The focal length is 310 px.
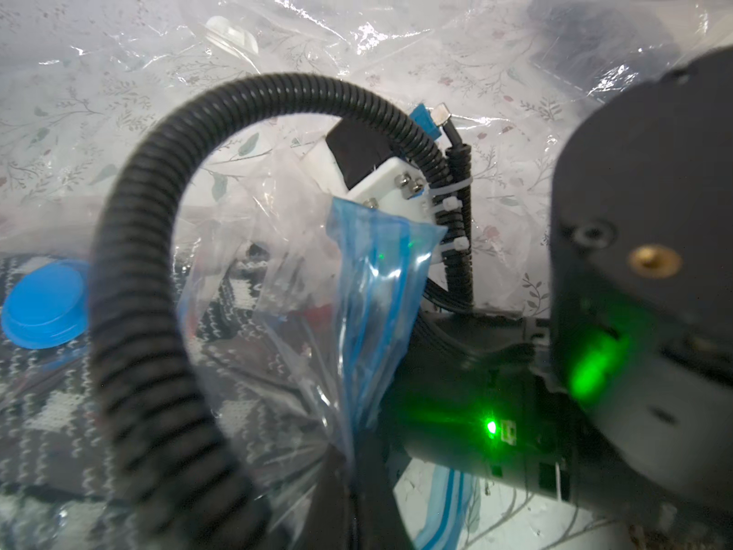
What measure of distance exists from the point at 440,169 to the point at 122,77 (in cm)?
45.0

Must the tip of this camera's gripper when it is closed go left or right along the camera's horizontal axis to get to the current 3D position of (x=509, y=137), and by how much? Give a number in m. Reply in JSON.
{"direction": "right", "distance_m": 0.127}

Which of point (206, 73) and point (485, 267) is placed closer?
point (485, 267)

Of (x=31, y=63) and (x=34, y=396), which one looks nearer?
(x=34, y=396)

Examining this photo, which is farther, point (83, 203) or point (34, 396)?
point (83, 203)

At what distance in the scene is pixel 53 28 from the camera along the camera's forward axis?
0.38m

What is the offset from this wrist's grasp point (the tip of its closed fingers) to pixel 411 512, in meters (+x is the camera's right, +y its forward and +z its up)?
(0.023, 0.058, -0.061)

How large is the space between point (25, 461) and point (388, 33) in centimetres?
43.8

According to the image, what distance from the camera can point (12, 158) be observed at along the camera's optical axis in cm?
32.5

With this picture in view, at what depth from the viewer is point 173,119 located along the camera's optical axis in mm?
65

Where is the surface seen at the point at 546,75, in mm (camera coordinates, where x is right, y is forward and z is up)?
(176, 299, 182)

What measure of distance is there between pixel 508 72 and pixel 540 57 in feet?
0.12

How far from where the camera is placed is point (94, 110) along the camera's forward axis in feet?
1.14

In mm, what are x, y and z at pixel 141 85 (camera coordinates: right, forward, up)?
(-264, 357, 209)

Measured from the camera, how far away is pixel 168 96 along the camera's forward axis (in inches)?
13.53

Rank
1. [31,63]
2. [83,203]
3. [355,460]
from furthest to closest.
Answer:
[31,63] → [83,203] → [355,460]

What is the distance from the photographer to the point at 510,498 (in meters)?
0.17

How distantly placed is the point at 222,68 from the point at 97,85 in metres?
0.16

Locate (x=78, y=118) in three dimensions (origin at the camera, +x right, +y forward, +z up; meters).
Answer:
(-0.325, 0.341, 0.165)

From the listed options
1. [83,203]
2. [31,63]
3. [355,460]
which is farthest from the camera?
[31,63]

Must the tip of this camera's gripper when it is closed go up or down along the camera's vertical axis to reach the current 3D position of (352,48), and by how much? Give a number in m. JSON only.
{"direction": "up", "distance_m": 0.289}

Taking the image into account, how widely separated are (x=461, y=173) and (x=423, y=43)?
0.29m

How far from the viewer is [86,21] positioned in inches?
14.96

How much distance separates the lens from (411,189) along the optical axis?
0.413 feet

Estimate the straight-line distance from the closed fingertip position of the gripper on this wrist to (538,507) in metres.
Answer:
0.13

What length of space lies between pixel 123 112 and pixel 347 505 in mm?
439

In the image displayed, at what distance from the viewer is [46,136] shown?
1.098ft
